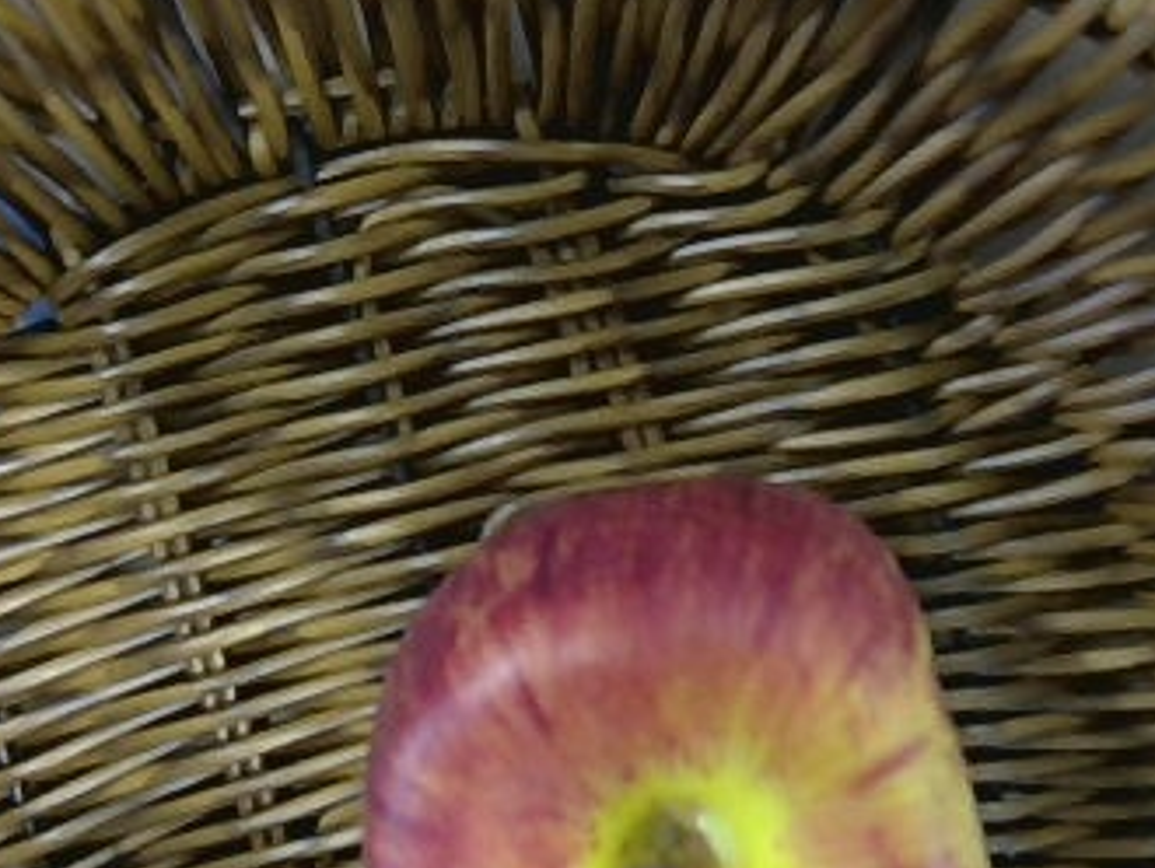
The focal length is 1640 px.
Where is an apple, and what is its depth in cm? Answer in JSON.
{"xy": [680, 859], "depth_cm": 17.6}
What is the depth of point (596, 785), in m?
0.175
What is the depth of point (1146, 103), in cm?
19.2
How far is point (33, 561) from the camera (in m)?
0.231
